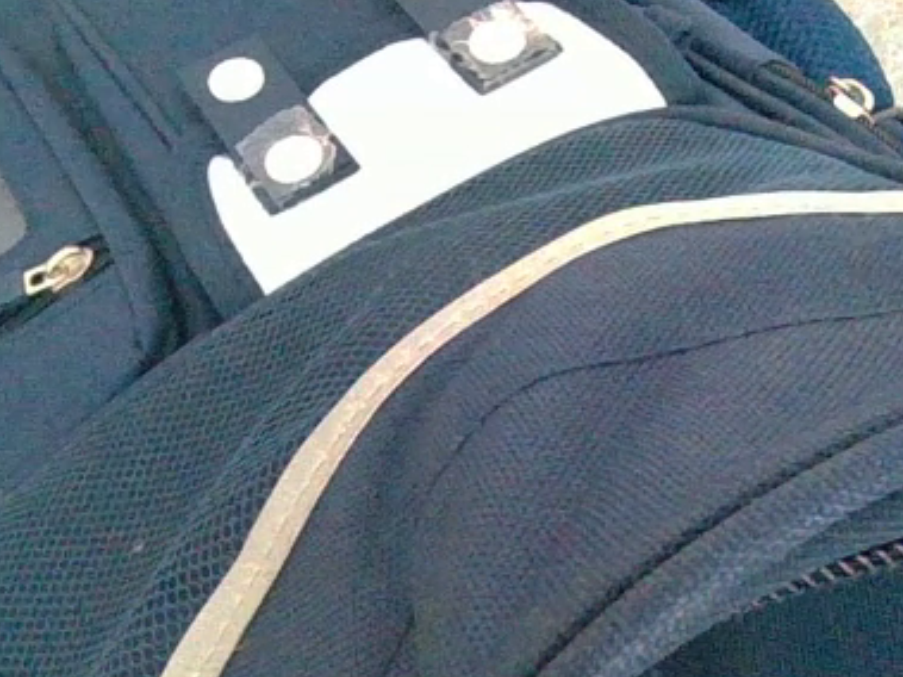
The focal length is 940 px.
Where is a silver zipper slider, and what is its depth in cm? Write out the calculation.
Pixel: (67, 263)
Endpoints: (24, 293), (92, 249)
Span in the image = √((92 − 24)² + (293 − 249)²) = 81 px
Real span ≈ 2.0 cm
Distance = focal length × real span / span in the image = 940 × 2.0 / 81 = 23.2 cm
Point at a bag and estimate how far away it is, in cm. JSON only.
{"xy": [125, 525], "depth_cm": 16.3}
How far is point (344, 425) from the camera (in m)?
0.138
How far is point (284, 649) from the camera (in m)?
0.125
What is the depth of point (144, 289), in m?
0.227
